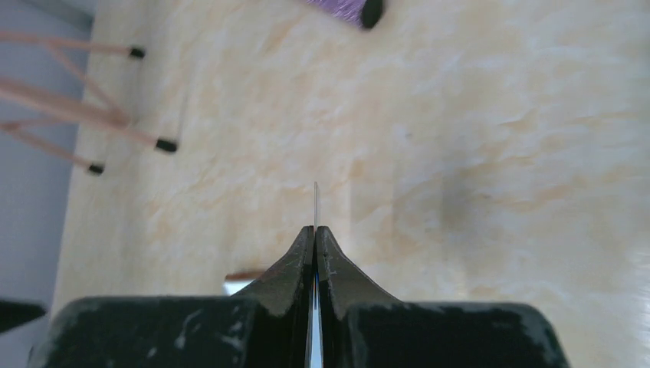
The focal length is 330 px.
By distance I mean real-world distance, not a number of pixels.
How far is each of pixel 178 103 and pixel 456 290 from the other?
457 millimetres

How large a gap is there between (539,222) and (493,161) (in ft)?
0.178

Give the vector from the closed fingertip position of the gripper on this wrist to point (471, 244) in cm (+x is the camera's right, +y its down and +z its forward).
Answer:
(11.6, 2.4, 10.4)

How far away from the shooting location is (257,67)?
16.39 inches

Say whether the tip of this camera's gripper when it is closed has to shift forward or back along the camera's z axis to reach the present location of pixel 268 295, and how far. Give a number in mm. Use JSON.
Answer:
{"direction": "back", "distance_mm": 75}

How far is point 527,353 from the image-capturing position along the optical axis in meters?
0.030

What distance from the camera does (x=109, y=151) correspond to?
60.6 centimetres

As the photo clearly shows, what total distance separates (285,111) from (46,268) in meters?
0.672

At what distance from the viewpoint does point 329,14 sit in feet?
1.194

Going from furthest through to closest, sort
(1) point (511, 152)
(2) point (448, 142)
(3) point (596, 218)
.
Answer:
(2) point (448, 142) → (1) point (511, 152) → (3) point (596, 218)

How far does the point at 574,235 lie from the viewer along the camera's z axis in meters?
0.219

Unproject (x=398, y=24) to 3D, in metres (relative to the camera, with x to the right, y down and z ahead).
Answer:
(0.070, -0.155, 0.315)

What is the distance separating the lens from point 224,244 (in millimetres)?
404

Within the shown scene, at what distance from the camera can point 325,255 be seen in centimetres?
10.5

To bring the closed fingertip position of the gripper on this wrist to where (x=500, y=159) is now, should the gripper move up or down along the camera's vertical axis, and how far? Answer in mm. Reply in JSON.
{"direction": "up", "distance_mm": 41}

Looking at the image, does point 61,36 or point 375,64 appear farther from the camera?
point 61,36

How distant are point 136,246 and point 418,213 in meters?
0.446

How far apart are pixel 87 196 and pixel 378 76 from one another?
60.9cm

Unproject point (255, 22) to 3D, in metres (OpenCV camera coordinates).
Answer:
(-0.091, -0.213, 0.430)

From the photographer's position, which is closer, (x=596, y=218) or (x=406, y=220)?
(x=596, y=218)

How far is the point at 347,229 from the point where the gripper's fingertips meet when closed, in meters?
0.168

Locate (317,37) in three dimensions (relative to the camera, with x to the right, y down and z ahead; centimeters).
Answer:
(-0.9, -16.6, 36.8)

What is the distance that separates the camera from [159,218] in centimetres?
48.8

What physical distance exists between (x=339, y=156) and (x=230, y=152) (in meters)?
0.162

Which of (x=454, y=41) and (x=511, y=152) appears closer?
(x=511, y=152)

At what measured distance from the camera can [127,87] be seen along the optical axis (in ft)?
1.980

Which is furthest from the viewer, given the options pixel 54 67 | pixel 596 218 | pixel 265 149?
pixel 54 67
